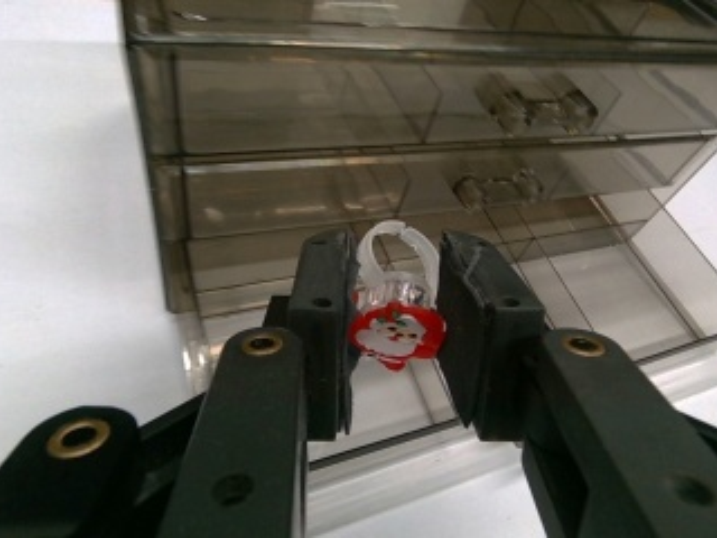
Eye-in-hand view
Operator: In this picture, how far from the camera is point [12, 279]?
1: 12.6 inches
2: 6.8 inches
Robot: 2
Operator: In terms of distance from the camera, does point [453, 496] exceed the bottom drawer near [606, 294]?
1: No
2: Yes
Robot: 1
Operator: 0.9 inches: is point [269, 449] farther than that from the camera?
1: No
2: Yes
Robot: 2
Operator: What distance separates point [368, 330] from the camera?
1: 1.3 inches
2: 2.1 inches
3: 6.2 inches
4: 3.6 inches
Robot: 4
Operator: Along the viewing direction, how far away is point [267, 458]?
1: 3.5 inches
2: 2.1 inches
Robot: 2
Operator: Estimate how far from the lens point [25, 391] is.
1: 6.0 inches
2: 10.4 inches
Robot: 1
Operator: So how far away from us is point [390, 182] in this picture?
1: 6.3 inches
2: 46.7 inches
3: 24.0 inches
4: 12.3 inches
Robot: 1
